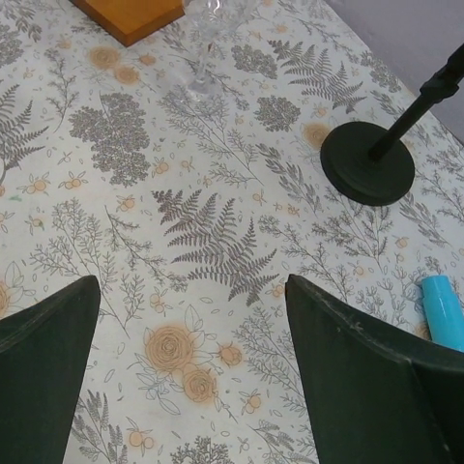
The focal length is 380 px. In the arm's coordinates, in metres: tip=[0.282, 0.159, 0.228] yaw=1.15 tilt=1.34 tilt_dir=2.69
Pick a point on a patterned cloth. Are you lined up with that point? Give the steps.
Patterned cloth: pixel (191, 207)
Going straight down, the gripper lands at: (161, 364)
Gap right in the picture ≈ 0.026 m
Gap up in the picture ≈ 0.160 m
Picture right, in the arm's axes = (cos(yaw), sin(yaw)) = (cos(1.15), sin(1.15)) = (0.408, 0.913)
Picture up, in the arm's axes = (-sin(yaw), cos(yaw)) = (-0.913, 0.408)
Move = gap right * picture right + gap up * picture up = 0.026 * (0.408, 0.913) + 0.160 * (-0.913, 0.408) = (-0.135, 0.089) m
Target = tip + move = (0.282, 0.159) + (-0.135, 0.089) = (0.147, 0.248) m
Distance to move = sqrt((-0.135)^2 + 0.089^2) = 0.162 m
Lined up (within 0.02 m)? 0.162 >= 0.02, so no
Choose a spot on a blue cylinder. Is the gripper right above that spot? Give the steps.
Blue cylinder: pixel (449, 331)
Going straight down, the gripper lands at: (161, 364)
Gap right in the picture ≈ 0.273 m
Gap up in the picture ≈ 0.031 m
Picture right, in the arm's axes = (cos(yaw), sin(yaw)) = (cos(1.15), sin(1.15)) = (0.408, 0.913)
Picture up, in the arm's axes = (-sin(yaw), cos(yaw)) = (-0.913, 0.408)
Move = gap right * picture right + gap up * picture up = 0.273 * (0.408, 0.913) + 0.031 * (-0.913, 0.408) = (0.083, 0.262) m
Target = tip + move = (0.282, 0.159) + (0.083, 0.262) = (0.365, 0.421) m
Distance to move = sqrt(0.083^2 + 0.262^2) = 0.275 m
Lined up (within 0.02 m)? 0.275 >= 0.02, so no
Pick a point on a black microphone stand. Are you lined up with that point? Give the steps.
Black microphone stand: pixel (367, 163)
Going straight down, the gripper lands at: (161, 364)
Gap right in the picture ≈ 0.230 m
Gap up in the picture ≈ 0.226 m
Picture right, in the arm's axes = (cos(yaw), sin(yaw)) = (cos(1.15), sin(1.15)) = (0.408, 0.913)
Picture up, in the arm's axes = (-sin(yaw), cos(yaw)) = (-0.913, 0.408)
Move = gap right * picture right + gap up * picture up = 0.230 * (0.408, 0.913) + 0.226 * (-0.913, 0.408) = (-0.112, 0.302) m
Target = tip + move = (0.282, 0.159) + (-0.112, 0.302) = (0.170, 0.461) m
Distance to move = sqrt((-0.112)^2 + 0.302^2) = 0.322 m
Lined up (within 0.02 m)? 0.322 >= 0.02, so no
